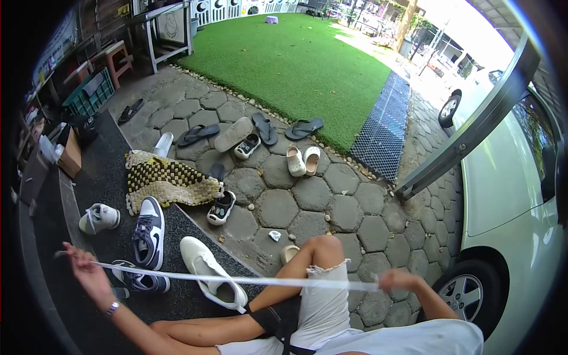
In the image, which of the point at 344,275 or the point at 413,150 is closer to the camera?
the point at 344,275

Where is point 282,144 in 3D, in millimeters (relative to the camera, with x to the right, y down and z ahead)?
(-49, -214, 1020)

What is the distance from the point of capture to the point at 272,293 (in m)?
0.467

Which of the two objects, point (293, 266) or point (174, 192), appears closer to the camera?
point (293, 266)

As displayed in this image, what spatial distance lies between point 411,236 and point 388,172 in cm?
44.8

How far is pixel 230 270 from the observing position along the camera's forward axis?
1.791 feet

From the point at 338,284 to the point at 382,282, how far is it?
134mm

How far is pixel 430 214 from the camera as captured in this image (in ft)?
3.369

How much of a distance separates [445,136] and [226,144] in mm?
2496

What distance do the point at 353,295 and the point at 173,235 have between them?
2.690 ft

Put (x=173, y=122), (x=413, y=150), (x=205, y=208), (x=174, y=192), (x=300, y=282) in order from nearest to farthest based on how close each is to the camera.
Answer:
(x=300, y=282) < (x=174, y=192) < (x=205, y=208) < (x=173, y=122) < (x=413, y=150)

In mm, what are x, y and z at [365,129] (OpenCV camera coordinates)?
(534, -381, 1199)

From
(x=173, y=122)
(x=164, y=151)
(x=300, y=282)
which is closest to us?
(x=300, y=282)

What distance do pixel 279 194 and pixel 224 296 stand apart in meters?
0.539

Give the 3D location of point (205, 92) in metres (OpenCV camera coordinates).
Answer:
(-0.635, -0.668, 1.130)

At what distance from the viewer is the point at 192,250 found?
0.488m

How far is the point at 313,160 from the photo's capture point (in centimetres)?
96.0

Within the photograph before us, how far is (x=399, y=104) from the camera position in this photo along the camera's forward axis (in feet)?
5.365

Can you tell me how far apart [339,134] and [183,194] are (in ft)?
3.133

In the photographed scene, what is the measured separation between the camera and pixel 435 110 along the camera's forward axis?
6.663 feet

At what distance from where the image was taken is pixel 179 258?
51.5 cm

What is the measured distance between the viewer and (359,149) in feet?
3.601

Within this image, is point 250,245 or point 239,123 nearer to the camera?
point 250,245
